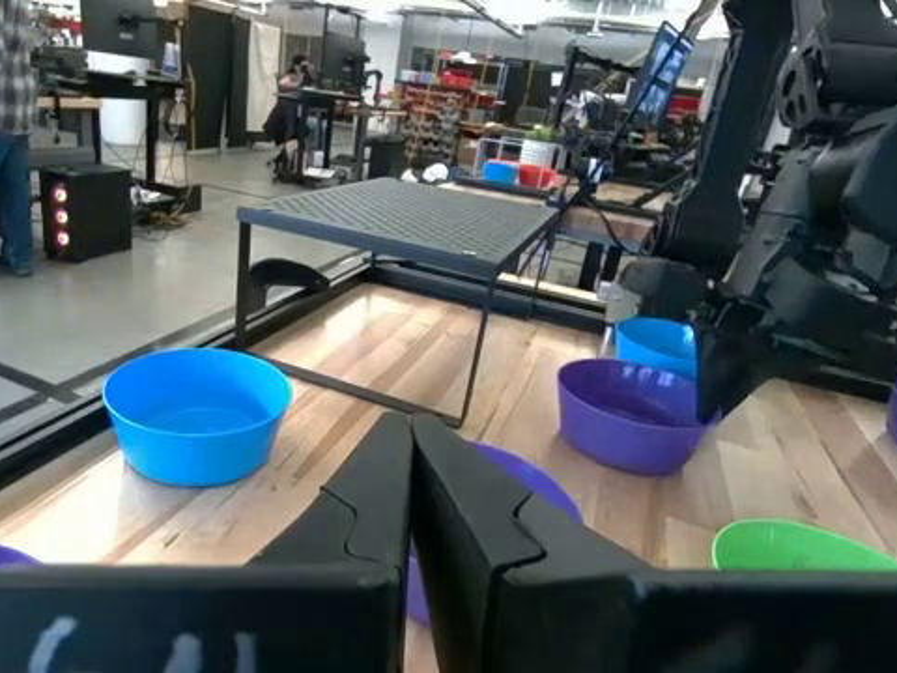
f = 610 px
How far does the camera sit from the blue bowl located at [197, 400]?

About 43.1 cm

How far does the camera sit from the green bowl located at [757, 543]?

About 31.6 cm

The blue bowl located at [197, 400] left of the gripper?

Yes

Work out whether, in its camera frame, the gripper shifts up or down to point straight at the green bowl located at [757, 543].

Down

I'm aiming for the green bowl located at [757, 543]: left or right from here?

Right

